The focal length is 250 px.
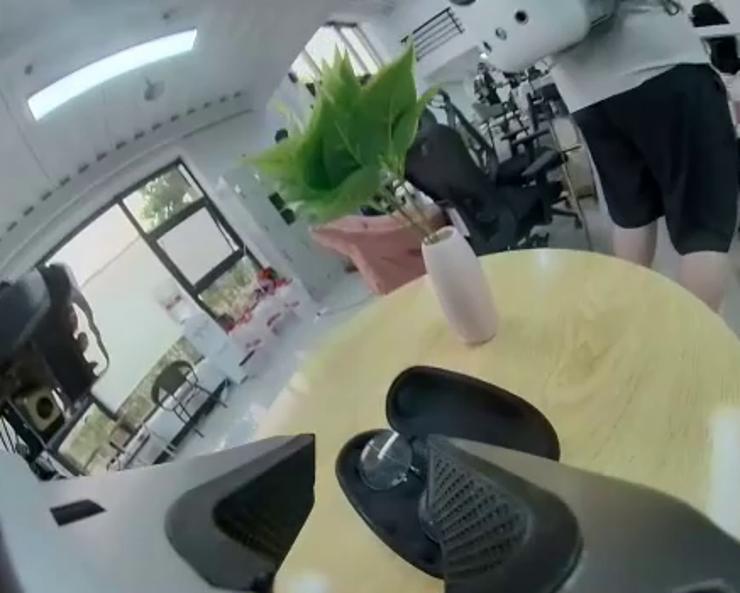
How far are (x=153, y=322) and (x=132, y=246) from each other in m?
0.93

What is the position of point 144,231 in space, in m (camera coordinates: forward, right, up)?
(2.416, -2.632, 0.804)

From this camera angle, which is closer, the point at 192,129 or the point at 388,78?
the point at 388,78

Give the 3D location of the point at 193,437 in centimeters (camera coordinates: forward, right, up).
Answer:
(213.2, -183.8, -144.7)

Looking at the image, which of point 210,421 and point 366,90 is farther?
point 210,421

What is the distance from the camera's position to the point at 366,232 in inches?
53.41

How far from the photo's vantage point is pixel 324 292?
3168 millimetres

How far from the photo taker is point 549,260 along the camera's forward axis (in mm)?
315

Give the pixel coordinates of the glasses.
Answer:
(385, 463)

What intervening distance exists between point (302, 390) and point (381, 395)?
6.86 inches

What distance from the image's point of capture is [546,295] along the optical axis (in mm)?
273

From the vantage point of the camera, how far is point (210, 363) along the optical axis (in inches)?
97.81

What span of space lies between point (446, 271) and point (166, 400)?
3.09 metres

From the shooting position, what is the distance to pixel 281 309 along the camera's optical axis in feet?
9.64

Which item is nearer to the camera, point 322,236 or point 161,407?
point 322,236

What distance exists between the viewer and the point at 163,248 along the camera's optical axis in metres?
2.56

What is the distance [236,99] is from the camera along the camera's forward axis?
9.240ft

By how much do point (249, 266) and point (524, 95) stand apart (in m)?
4.00

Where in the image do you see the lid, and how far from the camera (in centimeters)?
(478,410), 18.8 centimeters
